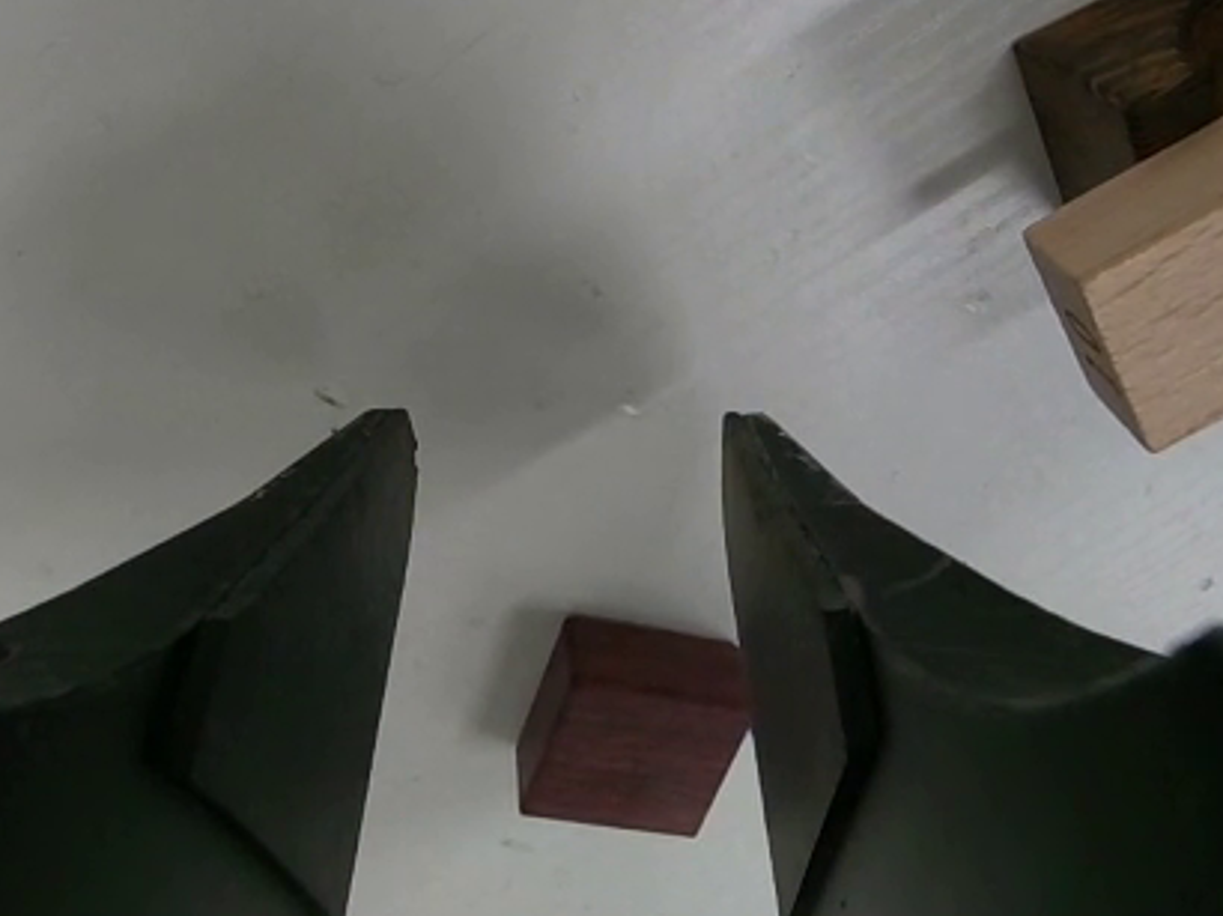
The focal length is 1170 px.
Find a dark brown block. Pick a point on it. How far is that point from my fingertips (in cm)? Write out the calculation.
Where the fingertips would meet: pixel (559, 436), depth ≈ 14.9 cm
Dark brown block: pixel (639, 717), depth ≈ 17.2 cm
Ahead = object depth - fingertip depth = 17.2 - 14.9 = 2.3 cm
Right of the fingertips ≈ 1.1 cm
Down from the fingertips ≈ 4.4 cm
Total distance = sqrt(ahead^2 + right^2 + down^2) = sqrt(2.3^2 + 1.1^2 + 4.4^2) = 5.1 cm
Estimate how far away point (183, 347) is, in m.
0.153
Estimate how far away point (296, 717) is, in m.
0.097
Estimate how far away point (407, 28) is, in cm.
13.8
